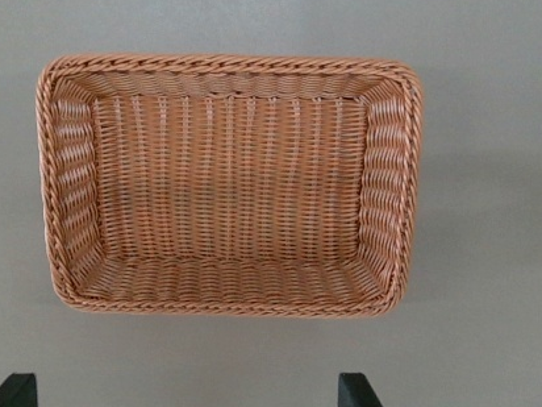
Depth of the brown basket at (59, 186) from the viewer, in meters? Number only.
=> 0.460
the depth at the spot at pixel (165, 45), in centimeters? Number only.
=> 48.7
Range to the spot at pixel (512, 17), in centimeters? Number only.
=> 50.8
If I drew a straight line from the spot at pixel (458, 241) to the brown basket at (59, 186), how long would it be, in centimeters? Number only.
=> 41.1
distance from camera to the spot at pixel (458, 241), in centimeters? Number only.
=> 56.2
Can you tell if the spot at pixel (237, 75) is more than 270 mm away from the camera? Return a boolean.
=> True
